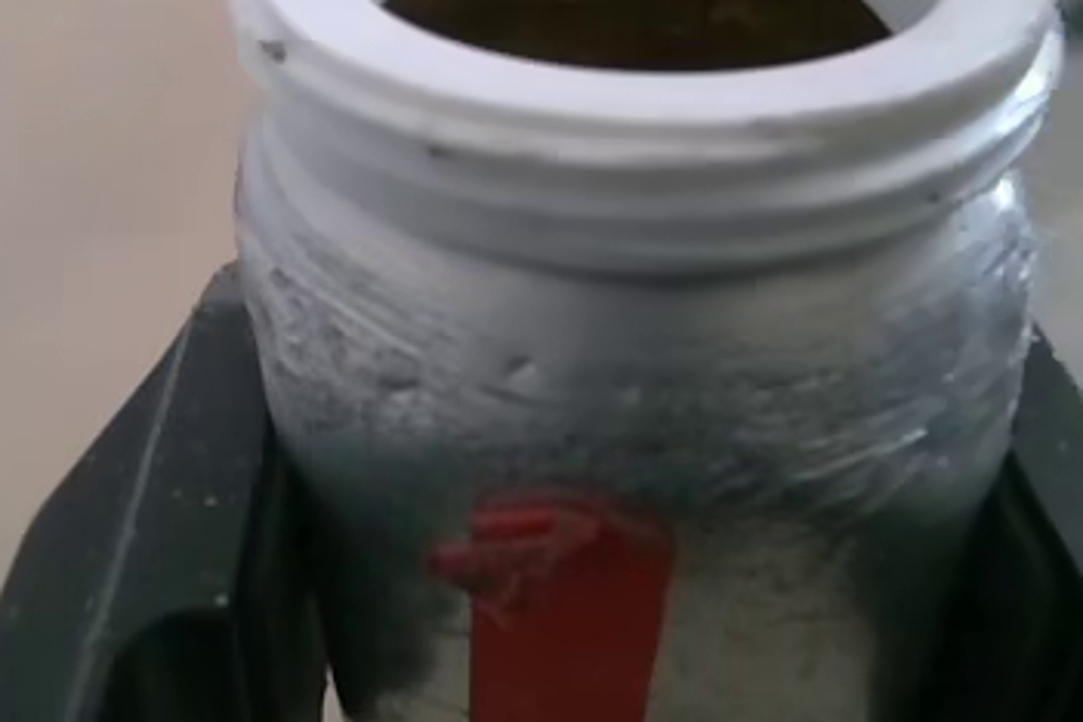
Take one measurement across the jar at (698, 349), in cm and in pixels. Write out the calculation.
True span ≈ 4.0 cm
Endpoints: (264, 361), (1026, 340)
Apparent span = sqrt((1026 - 264)^2 + (361 - 340)^2) = 762 px
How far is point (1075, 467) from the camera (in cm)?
6.6
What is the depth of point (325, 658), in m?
0.075
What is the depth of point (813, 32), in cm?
6.9
